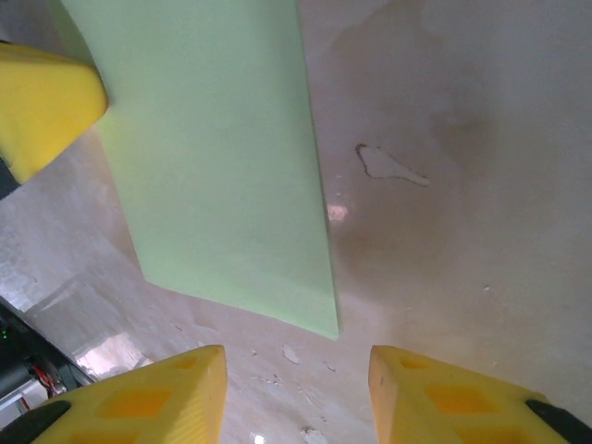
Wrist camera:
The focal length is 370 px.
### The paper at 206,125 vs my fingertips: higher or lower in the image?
higher

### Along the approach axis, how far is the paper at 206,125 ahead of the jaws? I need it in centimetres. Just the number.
3.7

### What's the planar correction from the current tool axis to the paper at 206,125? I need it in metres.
left by 0.026; up by 0.053

